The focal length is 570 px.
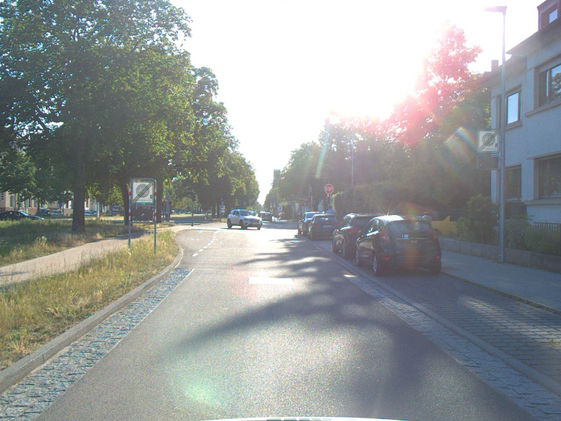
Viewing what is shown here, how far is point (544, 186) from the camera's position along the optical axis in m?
19.6

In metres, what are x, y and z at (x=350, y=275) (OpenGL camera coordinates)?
(1.82, -1.63, -14.80)

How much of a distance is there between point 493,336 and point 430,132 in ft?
91.2

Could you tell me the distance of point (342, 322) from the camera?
26.8 ft

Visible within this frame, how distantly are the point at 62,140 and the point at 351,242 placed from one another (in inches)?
542

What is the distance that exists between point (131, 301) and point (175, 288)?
6.72ft

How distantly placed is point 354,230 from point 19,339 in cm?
1349

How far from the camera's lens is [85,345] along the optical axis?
6.73 m

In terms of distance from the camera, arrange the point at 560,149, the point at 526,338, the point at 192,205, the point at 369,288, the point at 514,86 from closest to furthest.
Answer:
the point at 526,338
the point at 369,288
the point at 560,149
the point at 514,86
the point at 192,205

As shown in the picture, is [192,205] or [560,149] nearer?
[560,149]

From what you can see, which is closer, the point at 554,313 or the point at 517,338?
the point at 517,338

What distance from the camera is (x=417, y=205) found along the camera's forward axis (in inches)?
1270

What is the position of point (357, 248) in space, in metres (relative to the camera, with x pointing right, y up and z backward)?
(2.32, -1.09, -17.12)

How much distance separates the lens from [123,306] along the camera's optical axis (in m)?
8.95

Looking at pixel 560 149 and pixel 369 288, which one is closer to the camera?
pixel 369 288

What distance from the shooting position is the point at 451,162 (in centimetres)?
3056

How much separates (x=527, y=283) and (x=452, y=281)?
169 centimetres

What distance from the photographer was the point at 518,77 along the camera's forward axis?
22.4 metres

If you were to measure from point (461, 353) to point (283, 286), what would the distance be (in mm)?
5809

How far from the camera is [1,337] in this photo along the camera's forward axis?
665cm

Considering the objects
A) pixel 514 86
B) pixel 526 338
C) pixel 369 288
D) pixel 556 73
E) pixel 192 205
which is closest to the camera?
pixel 526 338

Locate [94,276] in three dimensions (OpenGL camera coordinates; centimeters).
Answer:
(-385, -130, -1172)

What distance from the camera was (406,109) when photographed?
3480cm
